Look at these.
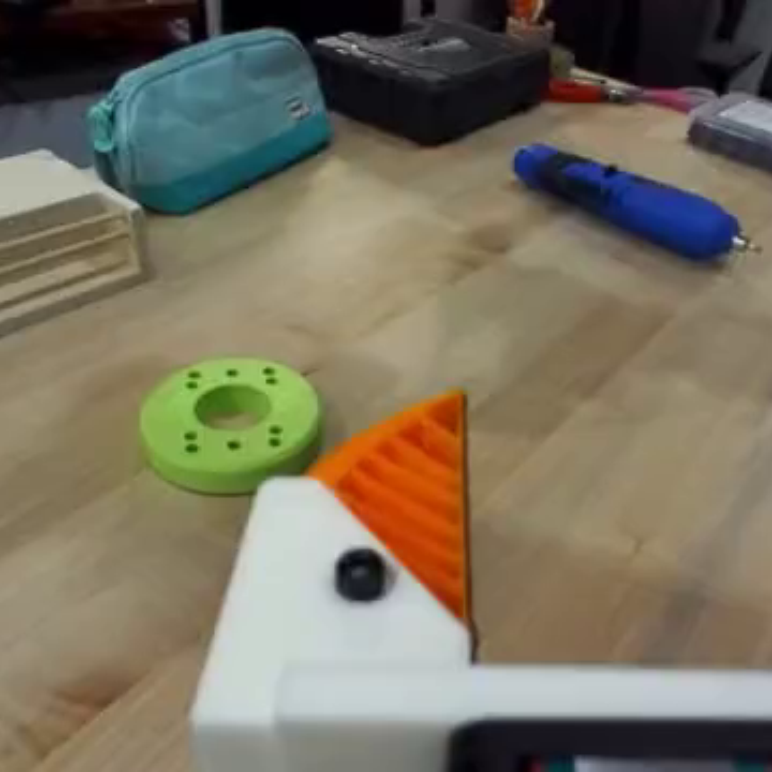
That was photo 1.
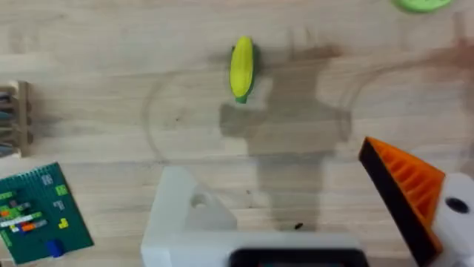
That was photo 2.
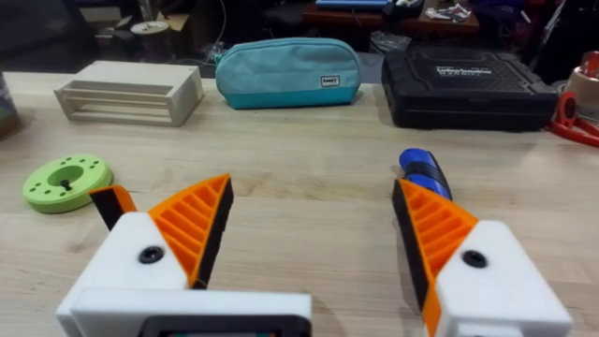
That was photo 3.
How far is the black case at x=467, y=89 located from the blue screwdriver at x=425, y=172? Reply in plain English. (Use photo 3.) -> ~0.184 m
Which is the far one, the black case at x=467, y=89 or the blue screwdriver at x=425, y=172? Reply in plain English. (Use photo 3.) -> It's the black case.
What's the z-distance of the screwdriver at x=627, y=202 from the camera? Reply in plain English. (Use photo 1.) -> 0.634 m.
